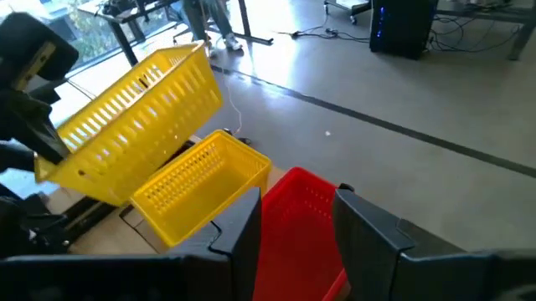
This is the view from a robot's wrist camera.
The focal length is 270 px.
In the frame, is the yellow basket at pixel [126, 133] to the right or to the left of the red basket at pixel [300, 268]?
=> Left.
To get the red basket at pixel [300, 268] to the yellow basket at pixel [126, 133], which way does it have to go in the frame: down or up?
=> Up.
